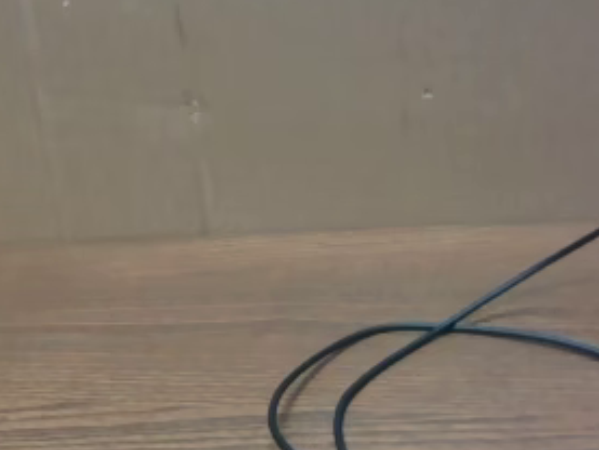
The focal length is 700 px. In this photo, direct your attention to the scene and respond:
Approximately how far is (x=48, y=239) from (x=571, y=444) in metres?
0.495

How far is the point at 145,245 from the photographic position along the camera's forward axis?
2.118 feet

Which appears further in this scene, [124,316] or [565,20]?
[565,20]

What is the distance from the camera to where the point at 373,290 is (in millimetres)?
533

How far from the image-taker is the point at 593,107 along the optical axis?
58.4cm

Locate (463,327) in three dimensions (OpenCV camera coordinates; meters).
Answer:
(0.104, 0.067, 0.477)

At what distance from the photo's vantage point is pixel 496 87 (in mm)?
584

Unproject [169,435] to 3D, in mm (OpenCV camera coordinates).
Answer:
(-74, 121, 390)

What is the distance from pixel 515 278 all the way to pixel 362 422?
193 millimetres

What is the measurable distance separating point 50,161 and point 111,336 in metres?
0.224

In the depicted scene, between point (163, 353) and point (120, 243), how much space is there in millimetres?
214

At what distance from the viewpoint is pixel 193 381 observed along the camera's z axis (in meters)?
0.439

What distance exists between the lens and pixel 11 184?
25.74 inches

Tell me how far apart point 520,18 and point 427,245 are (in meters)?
0.182

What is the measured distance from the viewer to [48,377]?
0.453 meters

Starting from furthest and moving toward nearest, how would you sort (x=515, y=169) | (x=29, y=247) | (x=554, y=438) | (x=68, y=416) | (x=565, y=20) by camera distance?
(x=29, y=247) → (x=515, y=169) → (x=565, y=20) → (x=68, y=416) → (x=554, y=438)

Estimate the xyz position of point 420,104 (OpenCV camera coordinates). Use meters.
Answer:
(0.093, -0.095, 0.594)

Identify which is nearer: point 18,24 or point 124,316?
point 124,316

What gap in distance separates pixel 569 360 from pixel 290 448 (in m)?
0.178

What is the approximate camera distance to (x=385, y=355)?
45.3cm

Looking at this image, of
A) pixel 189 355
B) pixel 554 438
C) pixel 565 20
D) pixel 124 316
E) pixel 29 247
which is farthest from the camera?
pixel 29 247

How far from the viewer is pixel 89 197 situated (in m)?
0.651

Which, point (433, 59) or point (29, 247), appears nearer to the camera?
point (433, 59)
